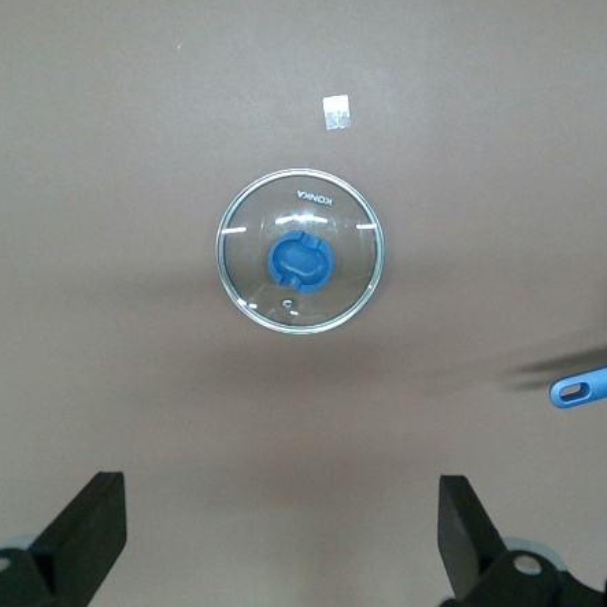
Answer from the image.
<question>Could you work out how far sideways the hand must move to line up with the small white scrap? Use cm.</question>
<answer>For the small white scrap: 2.8 cm right.</answer>
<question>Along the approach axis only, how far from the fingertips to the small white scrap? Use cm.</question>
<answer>Around 38.0 cm to go.</answer>
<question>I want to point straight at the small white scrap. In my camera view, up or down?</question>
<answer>It has to go up to point at the small white scrap.</answer>
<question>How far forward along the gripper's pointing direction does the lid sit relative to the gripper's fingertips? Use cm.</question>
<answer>I'd say 34.5 cm.</answer>
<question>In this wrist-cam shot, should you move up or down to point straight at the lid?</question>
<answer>Direction: up.</answer>
